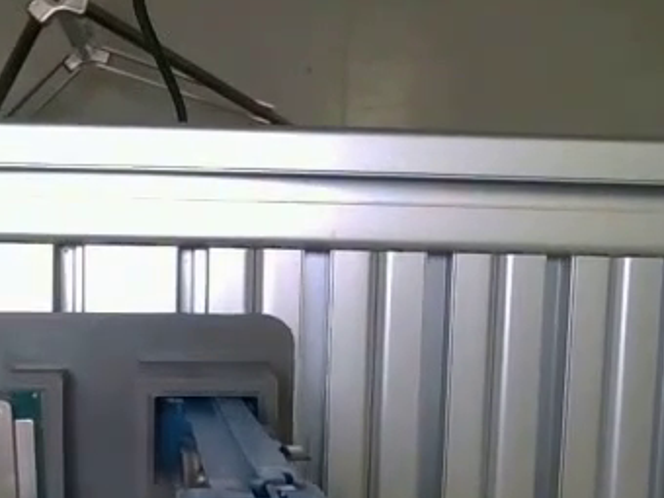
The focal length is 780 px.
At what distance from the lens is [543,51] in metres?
1.135

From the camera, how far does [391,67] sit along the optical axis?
1088mm

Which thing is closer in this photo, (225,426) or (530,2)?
(225,426)

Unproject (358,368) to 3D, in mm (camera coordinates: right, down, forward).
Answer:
(8, 39, 252)

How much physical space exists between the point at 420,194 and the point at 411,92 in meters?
0.855

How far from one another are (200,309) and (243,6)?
0.880 metres

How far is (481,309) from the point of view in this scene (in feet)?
0.860

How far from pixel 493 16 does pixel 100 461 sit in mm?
1014

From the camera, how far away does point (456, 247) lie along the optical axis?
26.1 cm

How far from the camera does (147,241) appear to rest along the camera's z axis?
0.793 ft

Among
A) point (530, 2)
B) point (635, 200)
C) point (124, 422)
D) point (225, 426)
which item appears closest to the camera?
point (225, 426)

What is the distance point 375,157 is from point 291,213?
0.107ft

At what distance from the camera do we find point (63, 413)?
21.9 centimetres

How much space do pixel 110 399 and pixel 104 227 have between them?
54mm

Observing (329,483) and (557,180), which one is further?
(557,180)

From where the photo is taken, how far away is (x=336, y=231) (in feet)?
0.830

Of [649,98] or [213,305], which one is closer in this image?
[213,305]

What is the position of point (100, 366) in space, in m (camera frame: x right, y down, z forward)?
(-0.071, 0.036, 0.230)

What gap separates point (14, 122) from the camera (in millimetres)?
238

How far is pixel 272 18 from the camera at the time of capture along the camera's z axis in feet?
3.477

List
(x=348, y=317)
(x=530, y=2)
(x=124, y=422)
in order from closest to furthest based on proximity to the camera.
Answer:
(x=124, y=422)
(x=348, y=317)
(x=530, y=2)

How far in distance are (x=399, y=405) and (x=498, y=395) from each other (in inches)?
1.33

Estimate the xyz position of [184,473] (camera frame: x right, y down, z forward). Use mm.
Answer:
(-39, 59, 198)
